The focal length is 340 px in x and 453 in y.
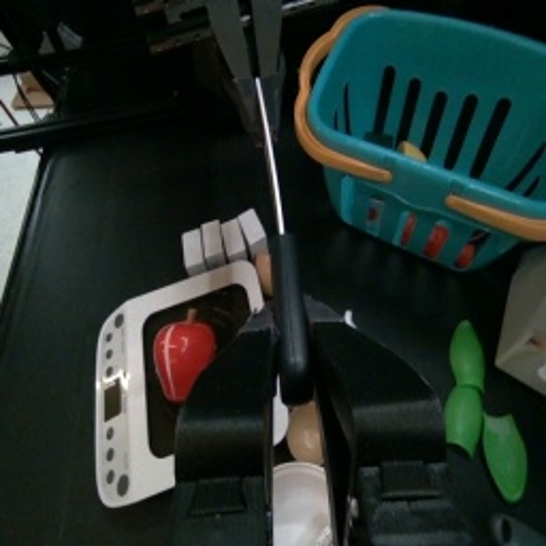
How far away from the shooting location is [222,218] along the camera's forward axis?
46.8cm

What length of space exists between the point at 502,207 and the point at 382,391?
10.24 inches

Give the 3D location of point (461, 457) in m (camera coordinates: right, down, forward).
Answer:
(0.174, 0.131, 0.310)

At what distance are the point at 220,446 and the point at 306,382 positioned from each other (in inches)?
1.70

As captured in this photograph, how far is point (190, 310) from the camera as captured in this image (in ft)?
1.196

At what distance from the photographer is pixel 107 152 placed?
21.97 inches

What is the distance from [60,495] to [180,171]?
0.348 metres

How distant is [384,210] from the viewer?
36.0 cm

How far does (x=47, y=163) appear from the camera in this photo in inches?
22.08

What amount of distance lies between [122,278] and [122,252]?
0.033m

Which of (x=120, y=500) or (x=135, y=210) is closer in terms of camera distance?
(x=120, y=500)

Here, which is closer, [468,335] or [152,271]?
[468,335]

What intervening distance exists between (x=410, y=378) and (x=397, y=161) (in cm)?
24.3

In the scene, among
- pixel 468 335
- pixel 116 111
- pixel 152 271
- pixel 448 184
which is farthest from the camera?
pixel 116 111

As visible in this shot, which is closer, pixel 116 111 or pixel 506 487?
pixel 506 487

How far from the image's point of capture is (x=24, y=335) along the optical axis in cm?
41.4

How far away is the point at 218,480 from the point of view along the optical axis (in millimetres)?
71

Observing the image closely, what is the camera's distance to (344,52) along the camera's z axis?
0.370m

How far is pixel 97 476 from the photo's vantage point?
1.035 ft

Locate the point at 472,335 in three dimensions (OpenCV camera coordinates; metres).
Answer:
(0.208, 0.052, 0.351)

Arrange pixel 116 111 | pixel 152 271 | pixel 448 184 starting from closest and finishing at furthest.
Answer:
pixel 448 184 → pixel 152 271 → pixel 116 111

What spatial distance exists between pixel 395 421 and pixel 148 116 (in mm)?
599

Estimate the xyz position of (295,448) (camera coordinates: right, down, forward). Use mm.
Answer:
(18, 120, 299)
